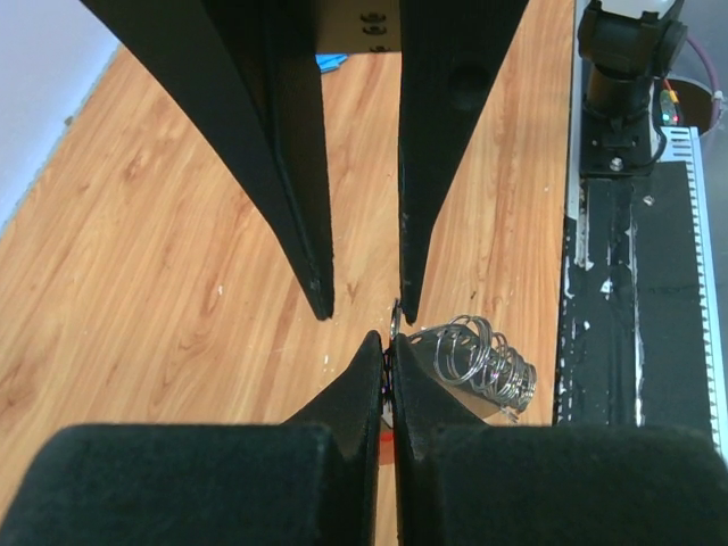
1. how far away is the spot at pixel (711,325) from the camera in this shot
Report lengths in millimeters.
407 mm
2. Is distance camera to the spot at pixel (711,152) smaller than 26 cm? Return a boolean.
false
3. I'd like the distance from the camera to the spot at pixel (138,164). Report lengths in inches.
26.7 in
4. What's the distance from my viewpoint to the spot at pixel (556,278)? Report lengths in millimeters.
463 mm
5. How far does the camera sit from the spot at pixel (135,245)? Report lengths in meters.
0.609 m
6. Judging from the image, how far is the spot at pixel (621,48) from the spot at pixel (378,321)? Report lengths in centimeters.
33.6 cm
